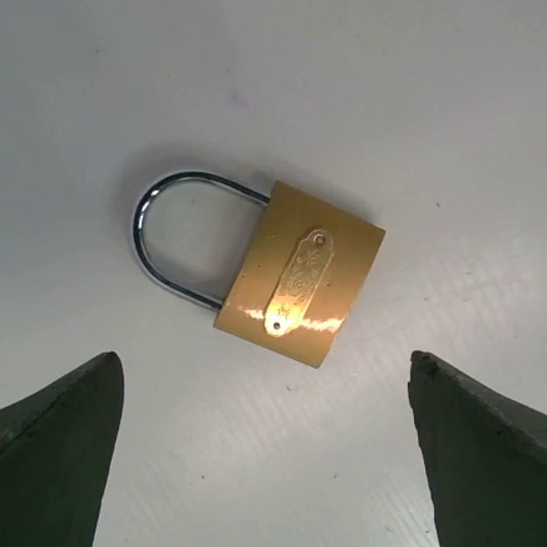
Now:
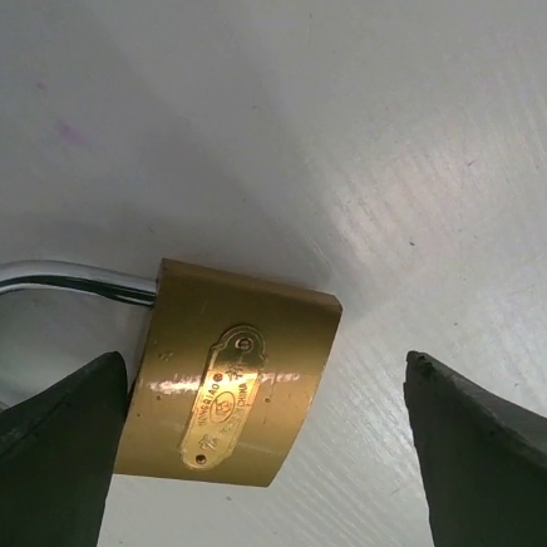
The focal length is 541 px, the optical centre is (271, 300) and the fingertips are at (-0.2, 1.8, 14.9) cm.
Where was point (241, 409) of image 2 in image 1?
[310, 288]
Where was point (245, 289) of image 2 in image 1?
[325, 203]
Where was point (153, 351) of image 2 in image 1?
[262, 232]
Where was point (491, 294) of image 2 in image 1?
[495, 254]
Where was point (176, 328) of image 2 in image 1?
[279, 219]
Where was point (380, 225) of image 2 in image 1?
[418, 187]
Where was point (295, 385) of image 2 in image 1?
[348, 278]
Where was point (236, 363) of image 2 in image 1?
[313, 252]
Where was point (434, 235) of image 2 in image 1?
[455, 201]
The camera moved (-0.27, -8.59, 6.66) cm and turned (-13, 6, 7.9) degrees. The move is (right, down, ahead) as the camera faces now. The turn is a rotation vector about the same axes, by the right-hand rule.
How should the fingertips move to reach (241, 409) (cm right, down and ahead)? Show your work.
Same point in image 1: (310, 288)
Lens distortion: small
Corrected for the turn = (310, 288) rotated by (13, -6, -7.9) degrees = (243, 161)
Disparity in y = 161 - 409 = -248 px
Pixels from centre = 161 - 300 = -139 px
Depth = (focal length * move down - pixels from centre * move ahead) / disparity = (541 * (-8.59) - (-139) * 6.66) / (-248) = (-4647.19 - (-925.74)) / (-248) = -3721.45 / (-248) = 15.0 cm
Right of the camera = (x - centre x) * depth / focal length = (241 - 271) * 15.0 / 541 = -0.8 cm
Down from the camera = (y - centre y) * depth / focal length = (409 - 300) * 15.0 / 541 = 3.0 cm
Offset = (right, down, depth) - fingertips = (-0.8, 3.0, 15.0) - (-0.2, 1.8, 14.9) = (-0.6, 1.2, 0.1) cm
If I closed now, would that point be between the fingertips? yes
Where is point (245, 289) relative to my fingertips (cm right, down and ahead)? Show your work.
Same point in image 1: (325, 203)
Lens distortion: small
Corrected for the turn = (325, 203) rotated by (13, -6, -7.9) degrees = (246, 66)
Disparity in y = 66 - 289 = -223 px
Pixels from centre = 66 - 300 = -234 px
Depth = (focal length * move down - pixels from centre * move ahead) / disparity = (541 * (-8.59) - (-234) * 6.66) / (-223) = (-4647.19 - (-1558.44)) / (-223) = -3088.75 / (-223) = 13.9 cm
Right of the camera = (x - centre x) * depth / focal length = (245 - 271) * 13.9 / 541 = -0.7 cm
Down from the camera = (y - centre y) * depth / focal length = (289 - 300) * 13.9 / 541 = -0.3 cm
Offset = (right, down, depth) - fingertips = (-0.7, -0.3, 13.9) - (-0.2, 1.8, 14.9) = (-0.5, -2.1, -1.0) cm
If I closed now, would that point be between the fingertips? no
